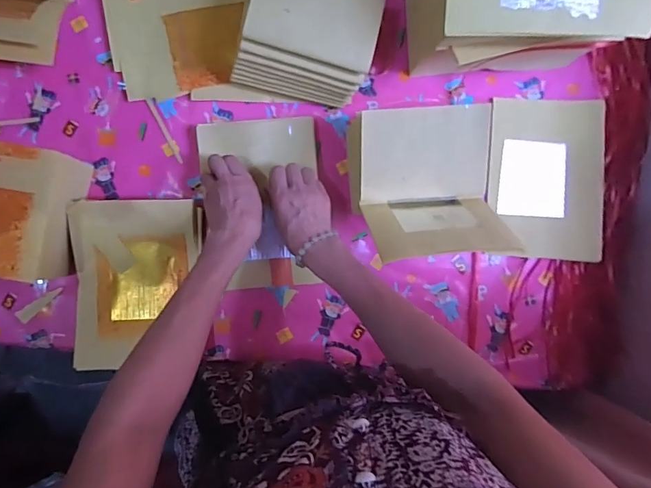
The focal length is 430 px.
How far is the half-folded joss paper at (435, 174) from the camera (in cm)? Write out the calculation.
Opposite edges: (353, 119), (523, 253)
Physical size ≈ 25.7 cm
Apparent size = √((523 - 353)² + (253 - 119)²) = 216 px
Depth = focal length × physical size / apparent size = 430 × 25.7 / 216 = 51.2 cm
